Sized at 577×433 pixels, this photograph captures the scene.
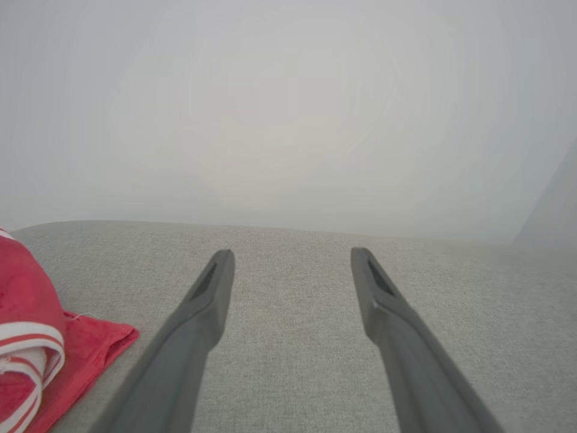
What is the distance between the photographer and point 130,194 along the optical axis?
0.555 meters

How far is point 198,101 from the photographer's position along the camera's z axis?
18.77 inches

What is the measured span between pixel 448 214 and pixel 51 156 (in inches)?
30.41

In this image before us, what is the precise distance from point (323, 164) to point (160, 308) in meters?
0.369

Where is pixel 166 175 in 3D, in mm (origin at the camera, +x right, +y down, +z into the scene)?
(-223, -75, 539)

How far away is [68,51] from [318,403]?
22.18 inches

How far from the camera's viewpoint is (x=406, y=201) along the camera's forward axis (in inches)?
23.35

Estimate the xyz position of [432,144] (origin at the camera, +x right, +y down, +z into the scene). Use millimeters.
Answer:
(268, -135, 536)

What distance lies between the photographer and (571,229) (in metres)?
0.672

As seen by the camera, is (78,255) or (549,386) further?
(78,255)

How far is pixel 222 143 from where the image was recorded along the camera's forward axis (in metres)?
0.514

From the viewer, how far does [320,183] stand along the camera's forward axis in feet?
1.845

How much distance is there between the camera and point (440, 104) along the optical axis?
50.1cm

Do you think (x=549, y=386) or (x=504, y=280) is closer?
(x=549, y=386)

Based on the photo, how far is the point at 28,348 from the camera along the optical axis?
175mm

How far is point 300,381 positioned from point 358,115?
423 millimetres

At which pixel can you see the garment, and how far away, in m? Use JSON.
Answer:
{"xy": [4, 343], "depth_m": 0.163}

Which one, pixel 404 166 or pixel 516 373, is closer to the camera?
pixel 516 373
